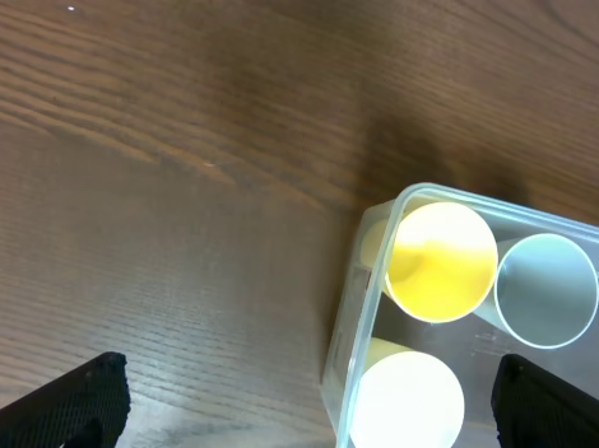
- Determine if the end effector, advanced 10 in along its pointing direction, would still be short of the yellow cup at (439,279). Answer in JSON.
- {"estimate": false}
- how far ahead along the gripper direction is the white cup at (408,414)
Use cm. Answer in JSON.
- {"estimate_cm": 10.9}
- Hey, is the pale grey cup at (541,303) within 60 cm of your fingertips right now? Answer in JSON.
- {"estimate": true}
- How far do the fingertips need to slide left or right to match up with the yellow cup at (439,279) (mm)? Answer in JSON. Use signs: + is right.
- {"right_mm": 101}
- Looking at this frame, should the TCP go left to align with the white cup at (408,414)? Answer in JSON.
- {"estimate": false}
